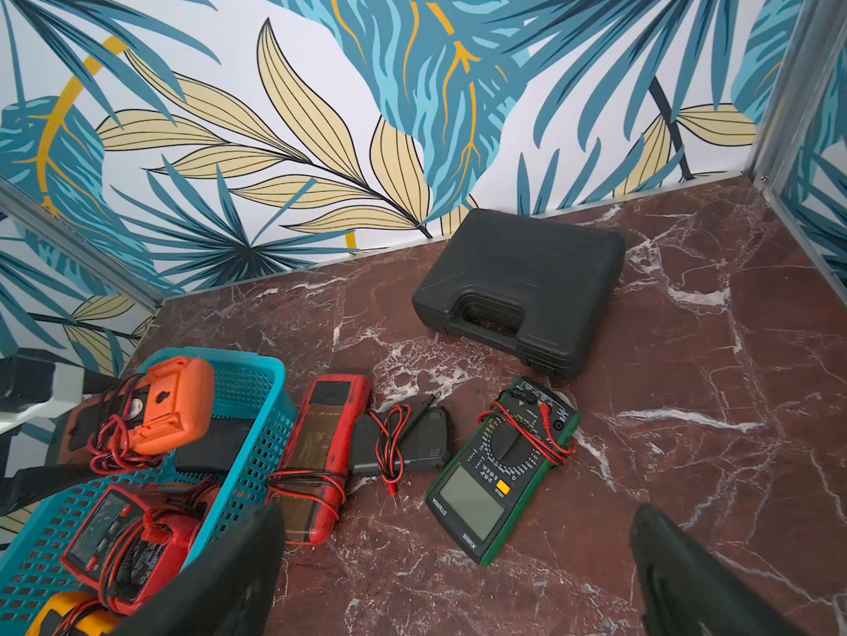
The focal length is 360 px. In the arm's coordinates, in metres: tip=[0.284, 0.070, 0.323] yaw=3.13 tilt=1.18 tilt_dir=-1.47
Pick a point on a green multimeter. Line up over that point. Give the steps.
Green multimeter: pixel (479, 496)
Where the gripper would land: (547, 607)
Gap right in the image ~ -0.052 m
Gap up in the image ~ 0.083 m
Image right, in the arm's axes = (cos(yaw), sin(yaw)) = (cos(3.13), sin(3.13)) = (-1.000, 0.012)
Image up, in the arm's axes = (-sin(yaw), cos(yaw)) = (-0.012, -1.000)
Move = gap right * image right + gap up * image up = -0.052 * (-1.000, 0.012) + 0.083 * (-0.012, -1.000) = (0.051, -0.084) m
Goal = tip + move = (0.284, 0.070) + (0.051, -0.084) = (0.335, -0.014) m
Length of the move = sqrt(0.051**2 + (-0.084)**2) = 0.098 m
Lined up before moving (within 0.02 m)? 0.098 >= 0.02, so no
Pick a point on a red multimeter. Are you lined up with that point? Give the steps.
Red multimeter: pixel (308, 480)
Where the gripper would land: (547, 607)
Gap right in the image ~ -0.245 m
Gap up in the image ~ 0.107 m
Image right, in the arm's axes = (cos(yaw), sin(yaw)) = (cos(3.13), sin(3.13)) = (-1.000, 0.012)
Image up, in the arm's axes = (-sin(yaw), cos(yaw)) = (-0.012, -1.000)
Move = gap right * image right + gap up * image up = -0.245 * (-1.000, 0.012) + 0.107 * (-0.012, -1.000) = (0.244, -0.110) m
Goal = tip + move = (0.284, 0.070) + (0.244, -0.110) = (0.528, -0.040) m
Length of the move = sqrt(0.244**2 + (-0.110)**2) = 0.268 m
Lined up (within 0.02 m)? 0.268 >= 0.02, so no
